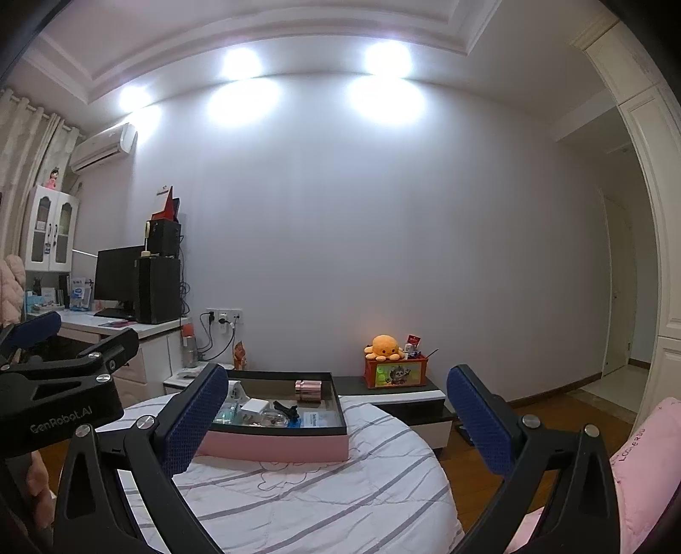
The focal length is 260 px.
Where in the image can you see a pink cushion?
(643, 465)

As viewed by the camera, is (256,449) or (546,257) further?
(546,257)

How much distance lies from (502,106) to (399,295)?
200.8cm

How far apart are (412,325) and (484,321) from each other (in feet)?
1.76

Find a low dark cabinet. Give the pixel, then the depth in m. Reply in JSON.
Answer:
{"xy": [396, 392], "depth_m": 1.259}

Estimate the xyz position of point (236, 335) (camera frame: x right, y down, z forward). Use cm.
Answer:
(-59.7, 26.2, 149.9)

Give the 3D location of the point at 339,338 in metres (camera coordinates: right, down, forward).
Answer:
(0.020, 0.269, 1.526)

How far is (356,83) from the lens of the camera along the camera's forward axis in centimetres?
149.1

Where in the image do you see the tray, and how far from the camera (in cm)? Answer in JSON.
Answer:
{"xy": [277, 448], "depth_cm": 30.4}

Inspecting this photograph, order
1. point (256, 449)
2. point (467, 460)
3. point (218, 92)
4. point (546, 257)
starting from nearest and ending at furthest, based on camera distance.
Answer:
point (256, 449)
point (467, 460)
point (218, 92)
point (546, 257)

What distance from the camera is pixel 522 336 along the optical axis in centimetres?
157.7

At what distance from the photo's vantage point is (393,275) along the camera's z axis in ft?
5.03

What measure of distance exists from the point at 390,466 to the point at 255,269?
1.37 meters

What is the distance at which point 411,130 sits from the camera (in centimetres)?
151.7

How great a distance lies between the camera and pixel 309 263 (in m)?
1.51

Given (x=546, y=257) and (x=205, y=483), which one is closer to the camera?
(x=205, y=483)

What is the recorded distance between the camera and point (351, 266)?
1.52 meters

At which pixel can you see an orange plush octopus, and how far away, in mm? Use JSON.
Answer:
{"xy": [383, 346], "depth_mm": 1335}

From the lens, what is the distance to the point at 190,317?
1472 mm

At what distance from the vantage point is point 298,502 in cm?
22.5

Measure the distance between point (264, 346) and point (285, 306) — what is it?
0.900ft
